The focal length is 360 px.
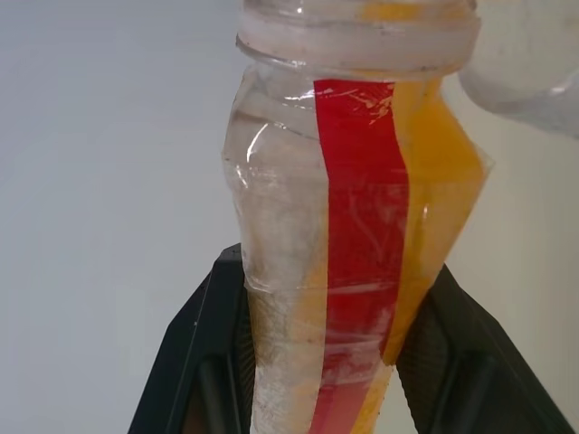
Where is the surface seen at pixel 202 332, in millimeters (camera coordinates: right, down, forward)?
(-15, 20, 63)

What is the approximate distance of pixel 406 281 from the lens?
6.2 centimetres

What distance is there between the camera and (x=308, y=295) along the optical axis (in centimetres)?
6.4

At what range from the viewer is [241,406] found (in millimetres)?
68

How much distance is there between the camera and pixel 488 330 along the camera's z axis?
62 millimetres

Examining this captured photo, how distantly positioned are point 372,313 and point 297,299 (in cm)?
1.4

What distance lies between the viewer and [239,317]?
65 millimetres

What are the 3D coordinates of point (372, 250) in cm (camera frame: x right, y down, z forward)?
(1.3, 0.5, 5.9)

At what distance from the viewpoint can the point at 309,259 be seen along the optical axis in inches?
2.36

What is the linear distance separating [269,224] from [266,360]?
0.034 meters

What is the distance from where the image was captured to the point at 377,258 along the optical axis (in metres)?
0.059

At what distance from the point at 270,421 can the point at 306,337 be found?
3.6 cm

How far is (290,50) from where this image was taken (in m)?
0.062

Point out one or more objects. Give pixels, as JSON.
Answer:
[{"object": "red label strip", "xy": [355, 225]}]
